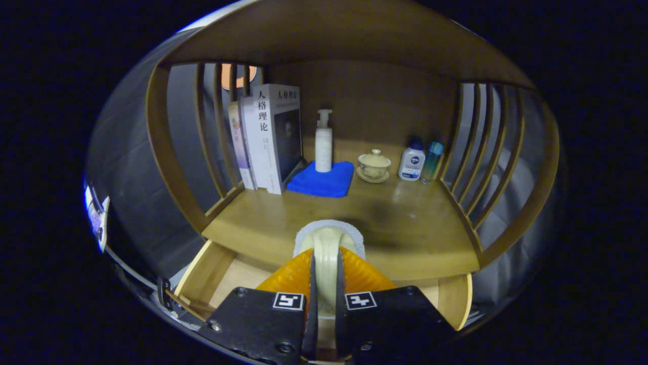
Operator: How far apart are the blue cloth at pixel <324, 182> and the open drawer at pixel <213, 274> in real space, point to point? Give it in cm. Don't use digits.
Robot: Thirty-five centimetres
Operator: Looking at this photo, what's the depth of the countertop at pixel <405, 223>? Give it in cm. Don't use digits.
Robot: Twenty-seven centimetres
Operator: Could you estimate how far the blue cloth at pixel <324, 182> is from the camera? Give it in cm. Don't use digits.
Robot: Thirty-six centimetres
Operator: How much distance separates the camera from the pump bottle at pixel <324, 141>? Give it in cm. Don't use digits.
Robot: Forty centimetres
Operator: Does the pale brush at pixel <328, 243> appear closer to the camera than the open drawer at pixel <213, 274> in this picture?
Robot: Yep
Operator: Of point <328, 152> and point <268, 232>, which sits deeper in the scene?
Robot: Point <328, 152>
